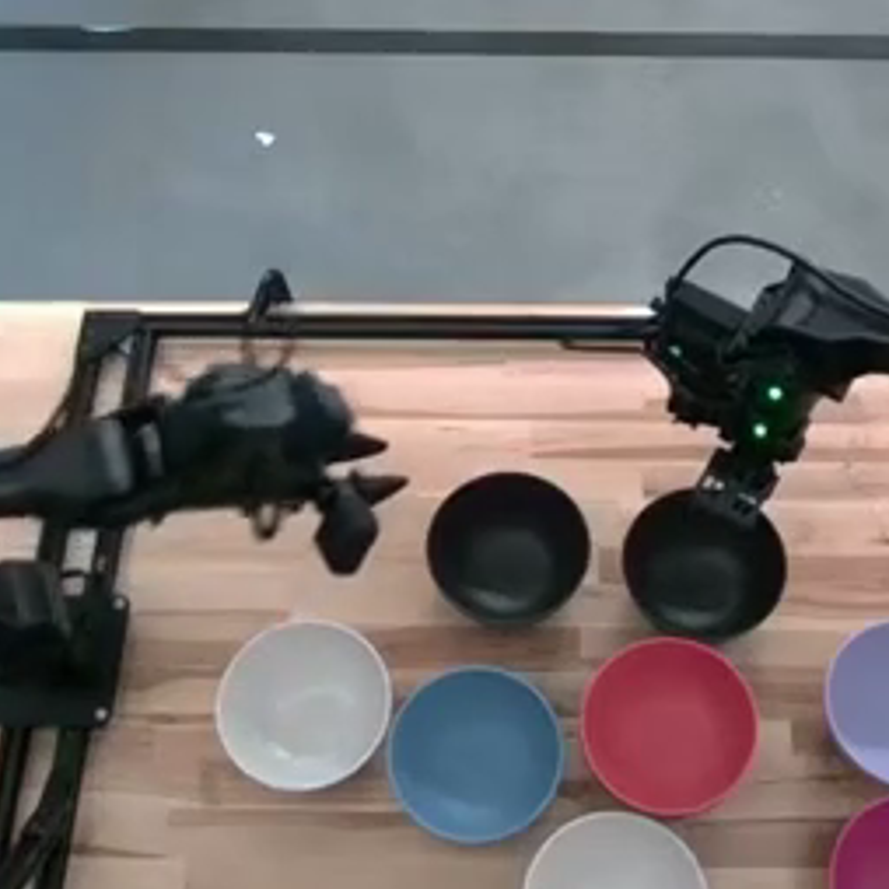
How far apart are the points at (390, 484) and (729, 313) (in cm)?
31.5
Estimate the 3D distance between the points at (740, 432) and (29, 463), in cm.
54.3
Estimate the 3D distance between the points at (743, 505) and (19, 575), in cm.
59.2
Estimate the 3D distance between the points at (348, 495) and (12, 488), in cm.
24.1
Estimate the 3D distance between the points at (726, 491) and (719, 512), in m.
0.019
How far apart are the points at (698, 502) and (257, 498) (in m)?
0.355
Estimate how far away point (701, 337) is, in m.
0.858
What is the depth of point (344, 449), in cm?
96.5
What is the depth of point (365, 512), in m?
0.869
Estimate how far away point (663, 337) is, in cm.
87.2
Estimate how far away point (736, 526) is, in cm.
91.5
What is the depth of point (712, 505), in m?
0.915
